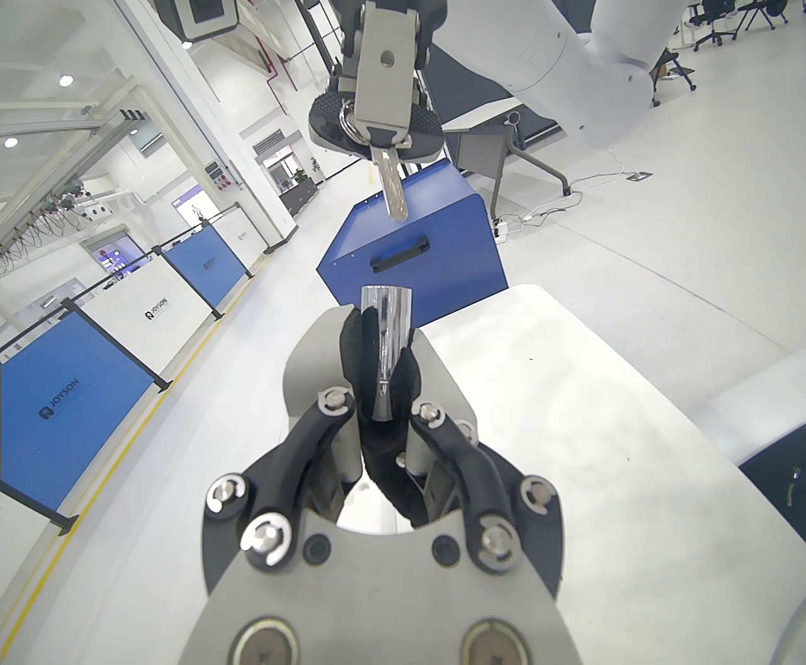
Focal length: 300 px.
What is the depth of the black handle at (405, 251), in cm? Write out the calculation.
Physical span ≈ 13.9 cm
Opposite edges: (371, 267), (428, 242)
Apparent span = sqrt((428 - 371)^2 + (267 - 242)^2) = 62 px
Distance = focal length * physical span / apparent span = 300 * 13.9 / 62 = 67.3 cm
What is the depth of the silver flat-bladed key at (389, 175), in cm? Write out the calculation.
Physical span ≈ 2.9 cm
Opposite edges: (382, 149), (403, 219)
Apparent span = sqrt((403 - 382)^2 + (219 - 149)^2) = 73 px
Distance = focal length * physical span / apparent span = 300 * 2.9 / 73 = 11.9 cm
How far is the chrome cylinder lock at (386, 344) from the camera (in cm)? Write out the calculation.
Physical span ≈ 5.0 cm
Opposite edges: (386, 286), (386, 420)
Apparent span = 420 - 286 = 134 px
Distance = focal length * physical span / apparent span = 300 * 5.0 / 134 = 11.2 cm
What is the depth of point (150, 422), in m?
2.580
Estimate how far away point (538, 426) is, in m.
0.410
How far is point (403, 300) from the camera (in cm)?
11.6
